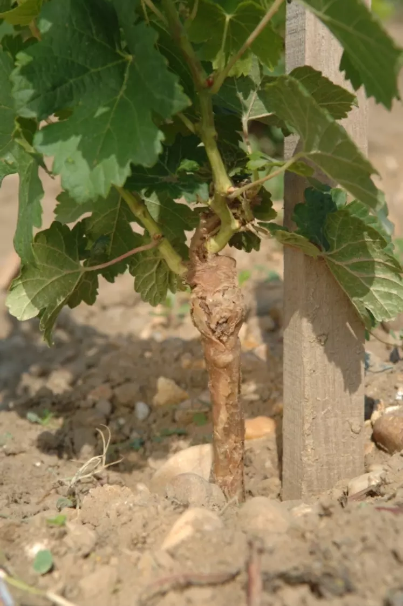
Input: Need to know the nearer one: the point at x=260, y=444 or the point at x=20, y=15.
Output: point at x=20, y=15
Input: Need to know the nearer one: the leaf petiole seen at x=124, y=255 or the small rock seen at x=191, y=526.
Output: small rock
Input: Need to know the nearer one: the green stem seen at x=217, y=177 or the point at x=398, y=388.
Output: green stem seen at x=217, y=177
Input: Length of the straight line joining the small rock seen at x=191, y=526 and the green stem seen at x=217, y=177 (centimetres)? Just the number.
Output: 20.5
